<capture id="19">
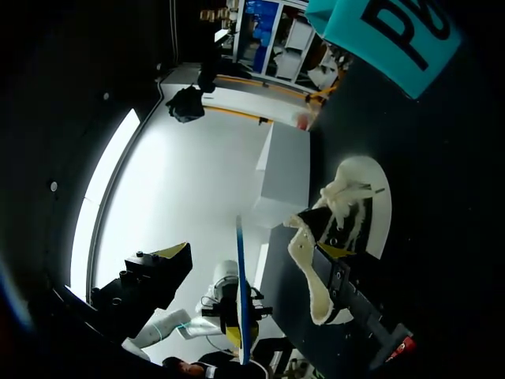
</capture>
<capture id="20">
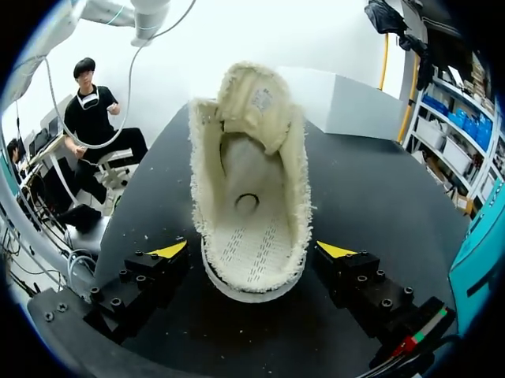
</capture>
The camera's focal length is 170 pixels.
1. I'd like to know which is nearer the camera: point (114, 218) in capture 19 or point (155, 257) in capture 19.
point (155, 257) in capture 19
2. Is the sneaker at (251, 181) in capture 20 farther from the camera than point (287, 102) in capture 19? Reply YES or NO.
NO
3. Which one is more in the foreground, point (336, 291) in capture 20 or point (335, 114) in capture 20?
point (336, 291) in capture 20
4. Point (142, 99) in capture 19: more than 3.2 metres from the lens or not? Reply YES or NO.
NO
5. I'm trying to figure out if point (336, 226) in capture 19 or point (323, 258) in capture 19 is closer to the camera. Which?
point (323, 258) in capture 19
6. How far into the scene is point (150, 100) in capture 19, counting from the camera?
2.00 metres
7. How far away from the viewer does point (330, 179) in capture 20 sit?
0.21 metres
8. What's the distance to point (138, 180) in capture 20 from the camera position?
0.20 metres
